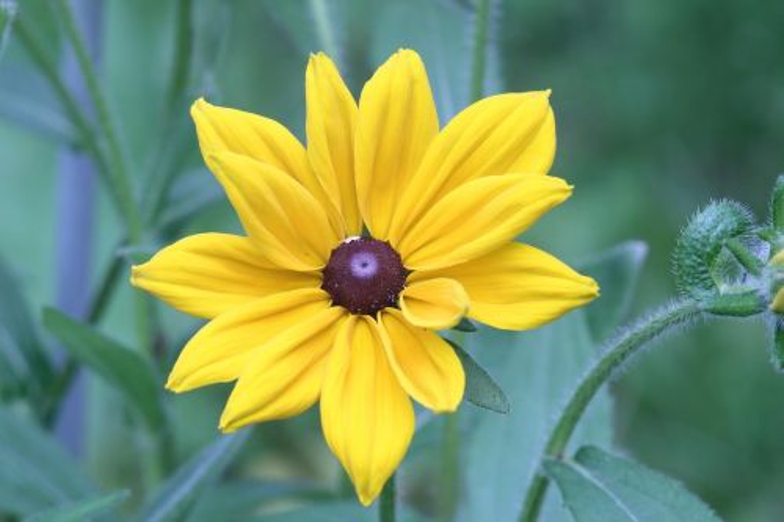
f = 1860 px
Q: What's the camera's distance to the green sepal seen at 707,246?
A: about 35 cm
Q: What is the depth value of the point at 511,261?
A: about 34 cm
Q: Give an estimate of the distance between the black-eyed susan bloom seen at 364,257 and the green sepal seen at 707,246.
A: about 6 cm
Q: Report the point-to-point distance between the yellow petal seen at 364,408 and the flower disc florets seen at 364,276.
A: about 3 cm
